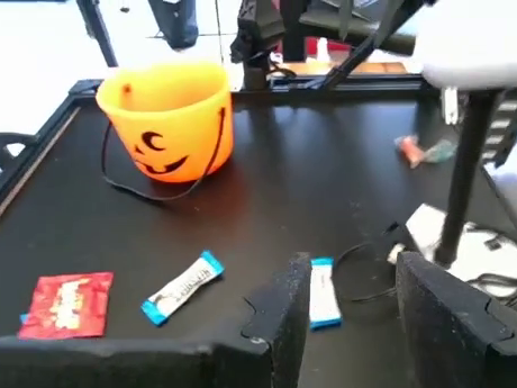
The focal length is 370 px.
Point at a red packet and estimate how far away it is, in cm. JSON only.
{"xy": [67, 308], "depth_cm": 39.0}
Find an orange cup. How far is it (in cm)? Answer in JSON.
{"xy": [165, 102], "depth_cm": 58.0}
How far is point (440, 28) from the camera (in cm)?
21.2
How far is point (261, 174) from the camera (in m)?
0.571
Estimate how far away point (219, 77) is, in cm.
53.3
